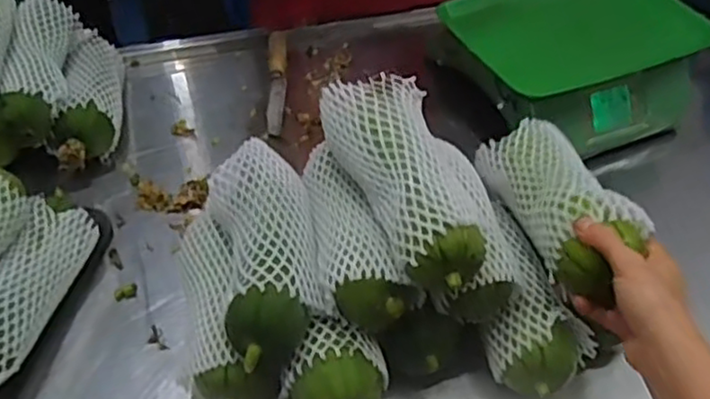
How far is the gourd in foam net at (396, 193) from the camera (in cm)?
57.8
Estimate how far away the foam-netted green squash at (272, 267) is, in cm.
59.8
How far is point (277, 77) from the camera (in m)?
0.911
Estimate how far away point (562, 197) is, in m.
0.564
